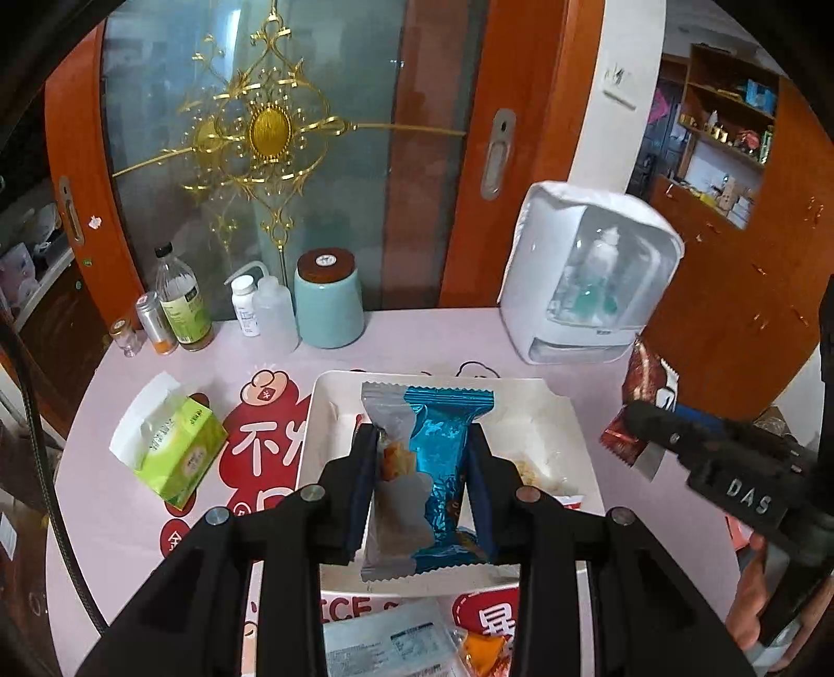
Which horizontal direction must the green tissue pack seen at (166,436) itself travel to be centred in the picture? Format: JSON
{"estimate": "right"}
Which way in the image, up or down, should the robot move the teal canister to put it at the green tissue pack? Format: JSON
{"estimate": "down"}
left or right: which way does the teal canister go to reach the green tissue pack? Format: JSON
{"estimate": "left"}
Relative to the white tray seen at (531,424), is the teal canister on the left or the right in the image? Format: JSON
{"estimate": "left"}
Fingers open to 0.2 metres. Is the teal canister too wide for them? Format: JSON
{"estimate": false}
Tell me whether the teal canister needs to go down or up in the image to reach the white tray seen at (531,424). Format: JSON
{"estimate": "down"}
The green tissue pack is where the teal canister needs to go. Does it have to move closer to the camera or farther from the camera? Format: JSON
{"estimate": "closer"}
